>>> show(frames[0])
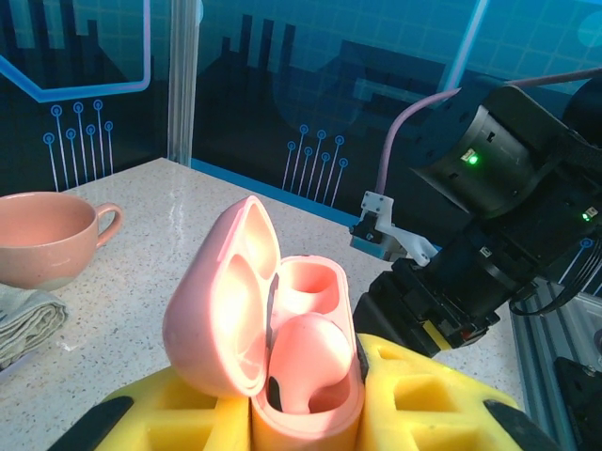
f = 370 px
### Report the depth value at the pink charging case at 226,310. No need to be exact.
about 6 cm

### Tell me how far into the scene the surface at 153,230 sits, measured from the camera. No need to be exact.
about 54 cm

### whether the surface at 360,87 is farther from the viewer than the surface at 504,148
yes

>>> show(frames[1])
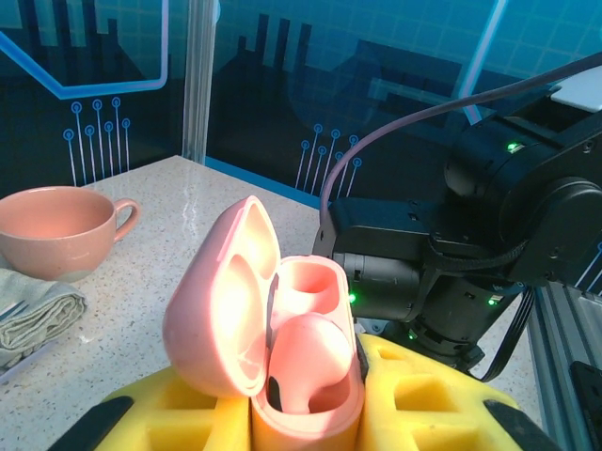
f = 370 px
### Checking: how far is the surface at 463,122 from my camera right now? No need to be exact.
about 60 cm

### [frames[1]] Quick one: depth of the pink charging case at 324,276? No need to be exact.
about 10 cm

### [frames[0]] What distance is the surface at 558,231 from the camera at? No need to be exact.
about 22 cm

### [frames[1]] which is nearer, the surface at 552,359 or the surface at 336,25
the surface at 552,359

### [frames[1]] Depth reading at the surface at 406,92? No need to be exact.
about 62 cm

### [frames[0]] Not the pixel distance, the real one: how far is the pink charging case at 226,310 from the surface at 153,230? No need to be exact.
about 52 cm

